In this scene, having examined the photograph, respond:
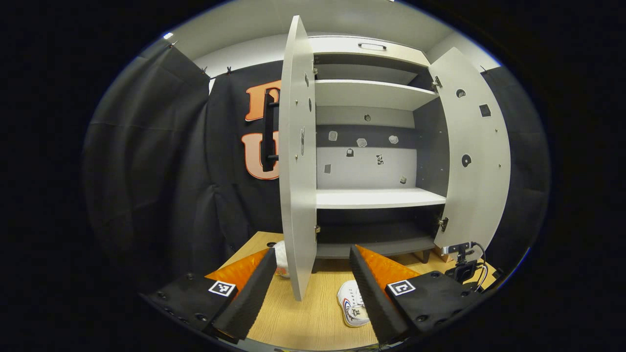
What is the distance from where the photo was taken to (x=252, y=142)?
38.11 inches

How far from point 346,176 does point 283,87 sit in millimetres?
607

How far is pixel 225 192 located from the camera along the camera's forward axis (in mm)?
1014

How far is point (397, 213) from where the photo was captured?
0.680 meters

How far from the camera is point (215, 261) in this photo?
838mm

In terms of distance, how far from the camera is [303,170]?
27.8cm

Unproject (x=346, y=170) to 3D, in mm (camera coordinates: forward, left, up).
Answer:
(735, -159, 41)

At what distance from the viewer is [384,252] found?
44.7 cm

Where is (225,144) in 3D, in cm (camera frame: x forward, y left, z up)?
(102.3, 66.0, 28.2)

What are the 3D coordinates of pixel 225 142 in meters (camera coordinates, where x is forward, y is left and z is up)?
(1.019, 0.660, 0.303)

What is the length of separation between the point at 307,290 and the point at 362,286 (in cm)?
46.5

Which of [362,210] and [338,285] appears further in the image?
[362,210]

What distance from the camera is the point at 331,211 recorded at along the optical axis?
2.351ft

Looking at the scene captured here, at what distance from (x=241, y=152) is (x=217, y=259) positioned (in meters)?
0.936

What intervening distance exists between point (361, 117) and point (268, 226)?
1.002 metres

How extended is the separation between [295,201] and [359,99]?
2.056 feet

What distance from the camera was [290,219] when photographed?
20.7 centimetres

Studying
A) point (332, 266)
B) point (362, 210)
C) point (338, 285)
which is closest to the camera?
point (338, 285)

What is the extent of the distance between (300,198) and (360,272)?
173 mm

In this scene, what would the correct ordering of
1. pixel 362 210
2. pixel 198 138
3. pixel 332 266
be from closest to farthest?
1. pixel 332 266
2. pixel 362 210
3. pixel 198 138

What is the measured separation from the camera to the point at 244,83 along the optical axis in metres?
0.976

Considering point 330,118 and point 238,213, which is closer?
point 330,118

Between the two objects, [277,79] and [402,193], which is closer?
[402,193]
